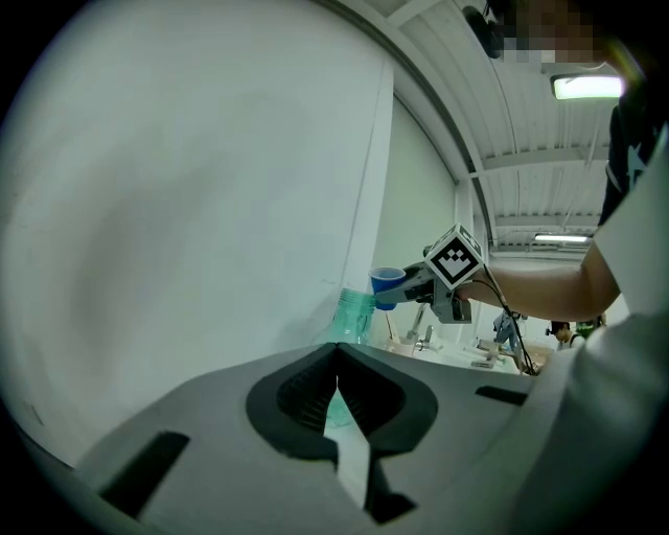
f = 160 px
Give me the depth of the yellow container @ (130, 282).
There isn't a yellow container in this view.
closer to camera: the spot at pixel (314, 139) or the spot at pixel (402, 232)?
The spot at pixel (314, 139).
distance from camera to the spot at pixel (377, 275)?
About 301 mm.
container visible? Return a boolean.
True
